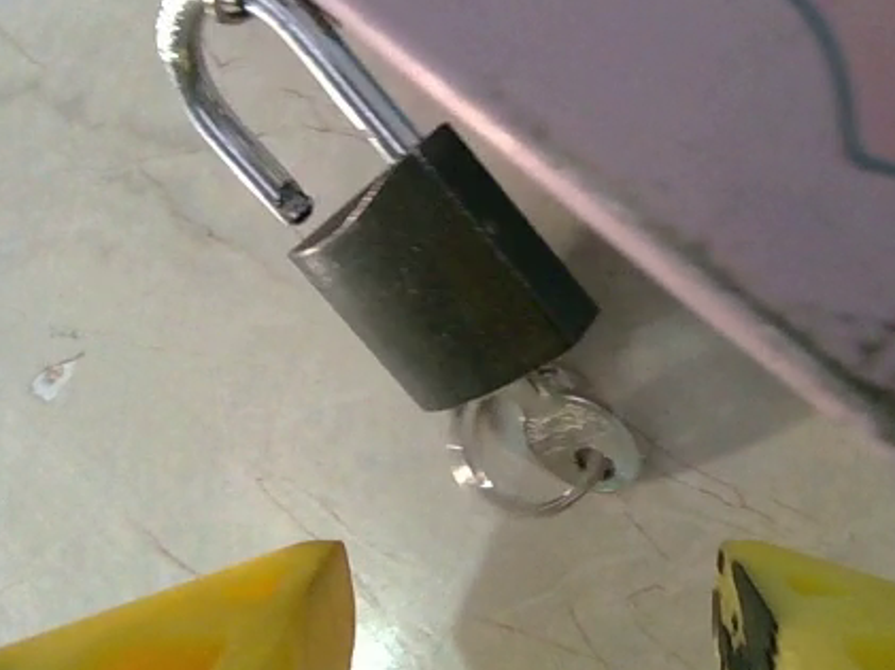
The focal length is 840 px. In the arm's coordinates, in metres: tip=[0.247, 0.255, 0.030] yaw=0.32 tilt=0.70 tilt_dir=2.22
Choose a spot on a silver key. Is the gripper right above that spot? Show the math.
Silver key: pixel (581, 439)
Going straight down, the gripper lands at: (568, 561)
Error right in the image ≈ 0.002 m
Error up in the image ≈ 0.016 m
Image right, in the arm's axes = (cos(yaw), sin(yaw)) = (cos(0.32), sin(0.32)) = (0.949, 0.315)
Image up, in the arm's axes = (-sin(yaw), cos(yaw)) = (-0.315, 0.949)
Move = error right × image right + error up × image up = 0.002 × (0.949, 0.315) + 0.016 × (-0.315, 0.949) = (-0.003, 0.016) m
Goal = tip + move = (0.247, 0.255) + (-0.003, 0.016) = (0.244, 0.271) m
Distance to move = √((-0.003)² + 0.016²) = 0.016 m
Lined up (within 0.02 m)? 0.016 < 0.02, so yes
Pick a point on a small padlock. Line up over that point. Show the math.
Small padlock: pixel (443, 279)
Going straight down, the gripper lands at: (568, 561)
Error right in the image ≈ -0.007 m
Error up in the image ≈ 0.034 m
Image right, in the arm's axes = (cos(yaw), sin(yaw)) = (cos(0.32), sin(0.32)) = (0.949, 0.315)
Image up, in the arm's axes = (-sin(yaw), cos(yaw)) = (-0.315, 0.949)
Move = error right × image right + error up × image up = -0.007 × (0.949, 0.315) + 0.034 × (-0.315, 0.949) = (-0.017, 0.030) m
Goal = tip + move = (0.247, 0.255) + (-0.017, 0.030) = (0.230, 0.285) m
Distance to move = √((-0.017)² + 0.030²) = 0.034 m
Lined up already (within 0.02 m)? 0.034 ≥ 0.02, so no
